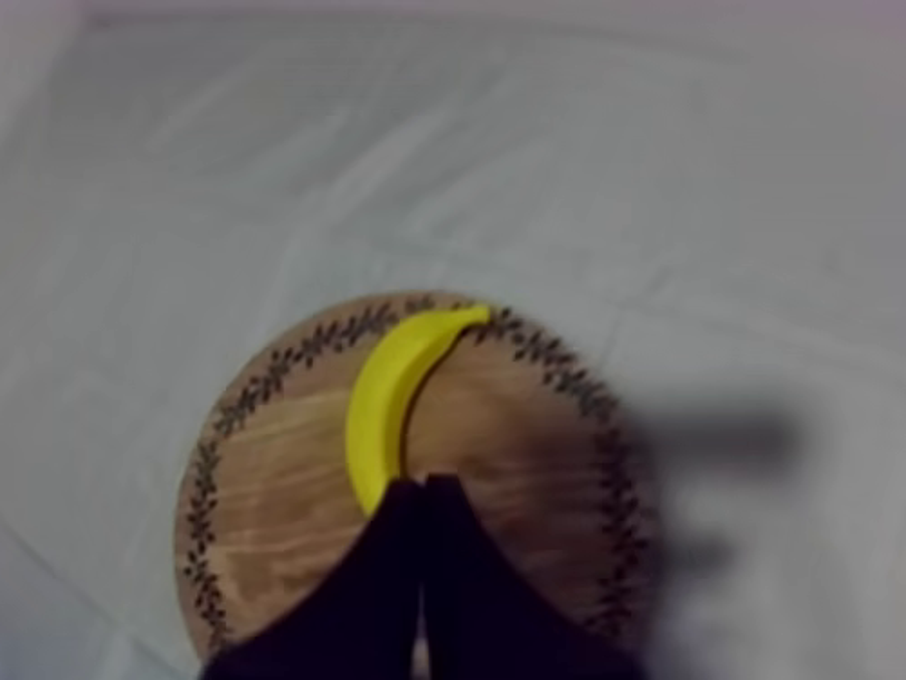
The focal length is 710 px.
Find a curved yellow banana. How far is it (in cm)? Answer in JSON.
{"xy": [413, 346], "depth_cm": 40.5}
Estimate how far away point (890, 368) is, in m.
0.351
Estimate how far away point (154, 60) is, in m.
0.646
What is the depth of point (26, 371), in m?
0.551
